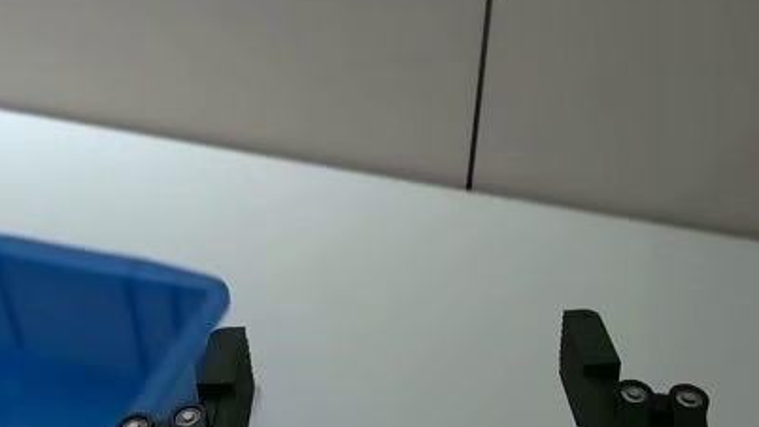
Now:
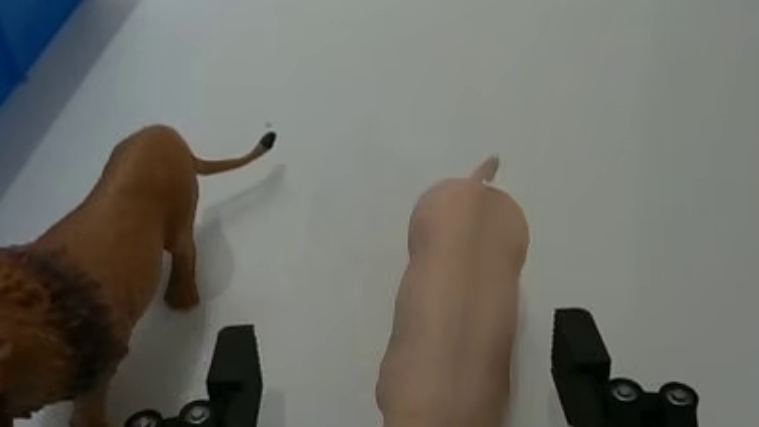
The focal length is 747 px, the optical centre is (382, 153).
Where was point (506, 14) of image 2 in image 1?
[536, 413]
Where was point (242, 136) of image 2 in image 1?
out of view
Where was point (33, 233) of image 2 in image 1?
out of view
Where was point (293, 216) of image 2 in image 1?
out of view
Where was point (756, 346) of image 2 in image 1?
out of view
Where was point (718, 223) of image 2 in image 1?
out of view
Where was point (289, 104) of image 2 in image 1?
out of view
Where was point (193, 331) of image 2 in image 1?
out of view
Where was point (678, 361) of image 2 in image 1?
out of view
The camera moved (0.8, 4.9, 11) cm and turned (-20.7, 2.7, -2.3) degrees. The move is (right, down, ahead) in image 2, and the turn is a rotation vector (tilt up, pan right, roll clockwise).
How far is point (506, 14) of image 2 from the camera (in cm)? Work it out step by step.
In image 1: (536, 413)
Lens distortion: small
Without the rotation = (536, 413) rotated by (20.7, -2.7, 2.3) degrees = (487, 137)
Disparity in y = 137 − 14 = 123 px
Pixels from centre = 137 − 153 = -16 px
Depth = (focal length × move down − pixels from centre × move ahead) ÷ disparity = (747 × 4.9 − (-16) × 11) ÷ 123 = (3660.3 − (-176)) ÷ 123 = 3836.3 ÷ 123 = 31.2 cm
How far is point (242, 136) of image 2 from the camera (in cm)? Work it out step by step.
In image 1: out of view, so can't triangulate
Estimated depth ≈ 24.9 cm
